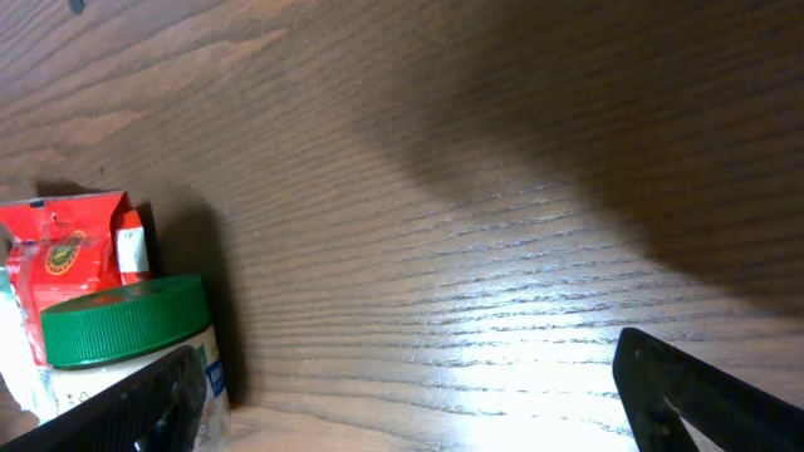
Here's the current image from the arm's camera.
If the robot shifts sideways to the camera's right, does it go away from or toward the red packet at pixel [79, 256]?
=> away from
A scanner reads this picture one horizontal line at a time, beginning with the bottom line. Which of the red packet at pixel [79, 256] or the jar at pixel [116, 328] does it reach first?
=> the jar
